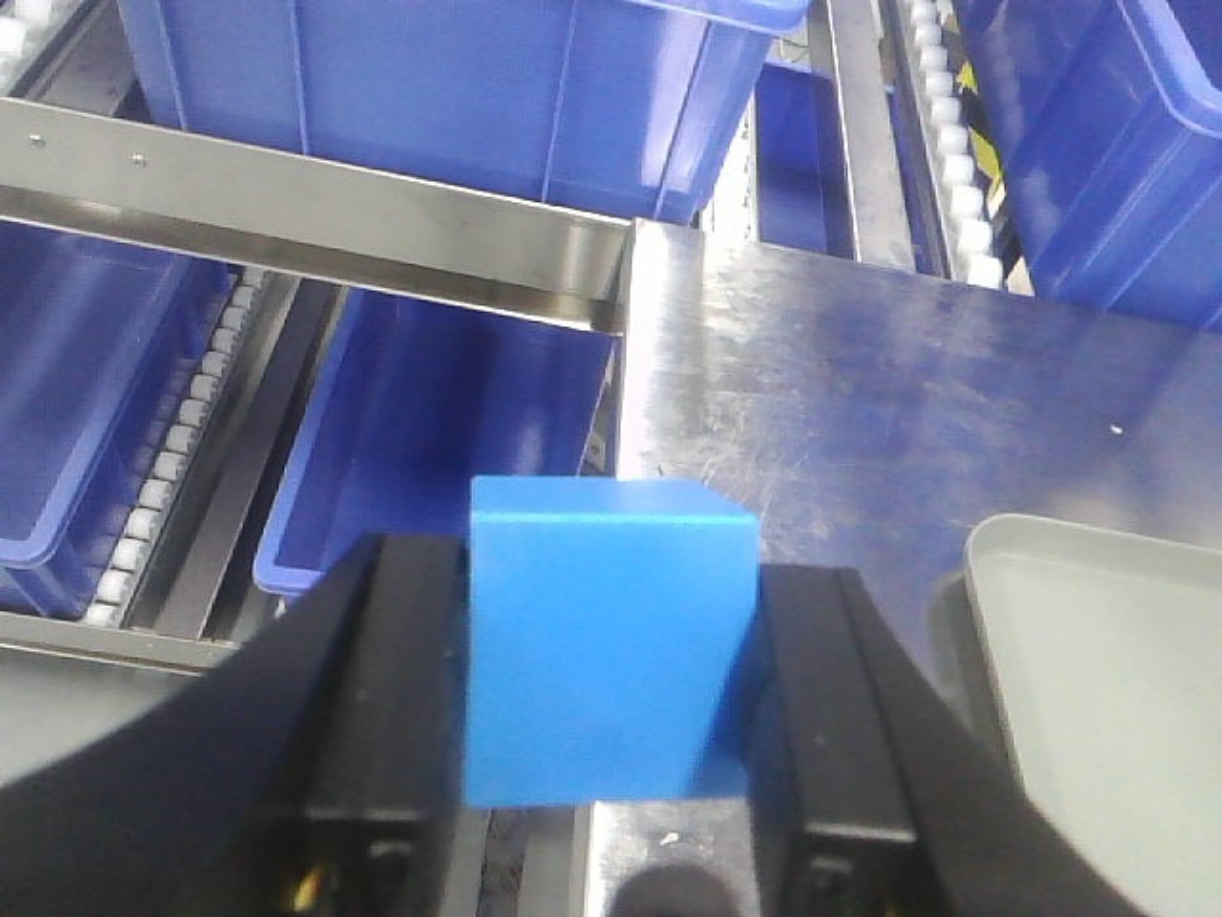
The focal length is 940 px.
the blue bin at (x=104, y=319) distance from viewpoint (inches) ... 41.4
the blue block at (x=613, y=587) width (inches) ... 1.2
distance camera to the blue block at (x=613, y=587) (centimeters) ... 10.6
